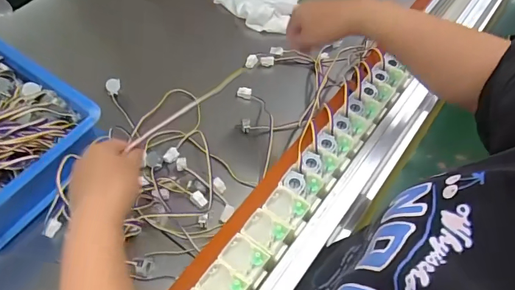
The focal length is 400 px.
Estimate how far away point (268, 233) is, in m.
0.42
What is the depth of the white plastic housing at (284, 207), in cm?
45.5
